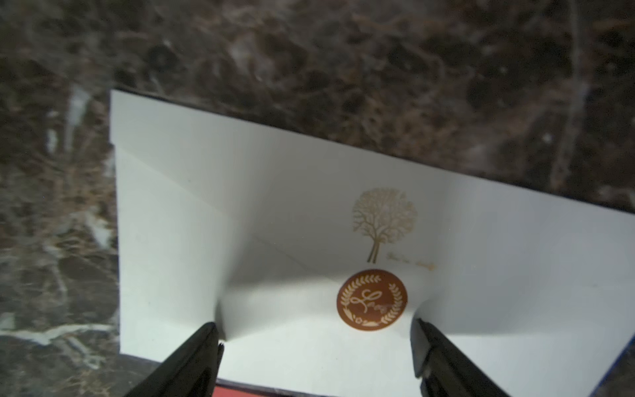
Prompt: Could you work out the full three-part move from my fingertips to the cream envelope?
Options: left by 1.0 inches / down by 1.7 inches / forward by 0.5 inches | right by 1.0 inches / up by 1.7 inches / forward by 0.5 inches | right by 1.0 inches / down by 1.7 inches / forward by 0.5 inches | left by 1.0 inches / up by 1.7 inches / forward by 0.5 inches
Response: left by 1.0 inches / up by 1.7 inches / forward by 0.5 inches

